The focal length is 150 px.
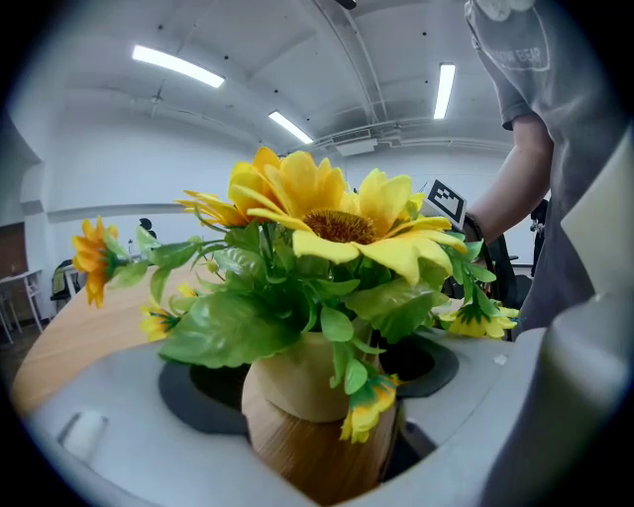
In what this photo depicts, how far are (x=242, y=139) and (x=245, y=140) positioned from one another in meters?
0.081

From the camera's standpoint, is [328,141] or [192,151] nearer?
[192,151]

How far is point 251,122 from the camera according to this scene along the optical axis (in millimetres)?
2440

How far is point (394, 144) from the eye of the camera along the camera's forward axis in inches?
109.44

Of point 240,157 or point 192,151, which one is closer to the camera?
point 192,151

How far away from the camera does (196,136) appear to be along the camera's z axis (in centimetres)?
196.1

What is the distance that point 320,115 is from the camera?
262.7cm

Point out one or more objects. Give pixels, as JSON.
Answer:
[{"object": "pot", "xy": [293, 372]}]

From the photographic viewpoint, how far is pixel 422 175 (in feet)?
9.684

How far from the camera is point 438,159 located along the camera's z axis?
2.661m

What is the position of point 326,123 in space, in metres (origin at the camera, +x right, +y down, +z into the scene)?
(0.220, -3.009, 2.910)

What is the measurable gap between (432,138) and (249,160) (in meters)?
4.159

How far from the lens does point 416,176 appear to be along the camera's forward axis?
9.940 ft

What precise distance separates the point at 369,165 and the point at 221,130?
359.2 centimetres

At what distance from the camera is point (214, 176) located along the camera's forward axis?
2499 mm

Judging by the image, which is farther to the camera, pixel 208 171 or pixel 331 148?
pixel 331 148

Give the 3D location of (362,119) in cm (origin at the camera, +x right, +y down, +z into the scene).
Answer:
(103.9, -303.3, 272.6)

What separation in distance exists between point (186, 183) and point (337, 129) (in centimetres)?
357.1
